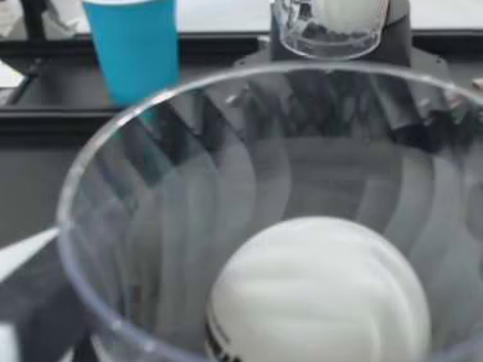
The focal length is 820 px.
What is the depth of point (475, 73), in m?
0.807
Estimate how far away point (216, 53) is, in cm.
86.8
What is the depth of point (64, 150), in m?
0.688
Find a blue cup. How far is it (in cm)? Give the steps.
Pixel: (130, 1)
Opposite edges: (96, 44), (175, 15)
Size in the image = √((175 − 96)² + (44 − 15)²) = 84 px
Physical size ≈ 7.3 cm
Depth = focal length × physical size ÷ size in the image = 820 × 7.3 ÷ 84 = 71.3 cm
